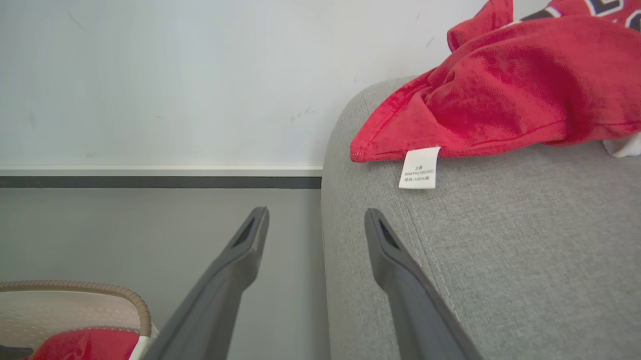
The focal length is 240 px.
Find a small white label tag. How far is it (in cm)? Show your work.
Pixel: (419, 166)
Edge pixels: (403, 165), (435, 169)
Apparent size = sqrt((435 - 403)**2 + (169 - 165)**2) = 32 px
Physical size ~ 2.2 cm
Depth = focal length * physical size / apparent size = 240 * 2.2 / 32 = 16.5 cm
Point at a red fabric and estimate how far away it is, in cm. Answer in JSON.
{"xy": [535, 83], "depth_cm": 14.3}
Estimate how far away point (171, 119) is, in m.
0.492
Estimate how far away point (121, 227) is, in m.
0.518
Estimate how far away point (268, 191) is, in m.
0.627
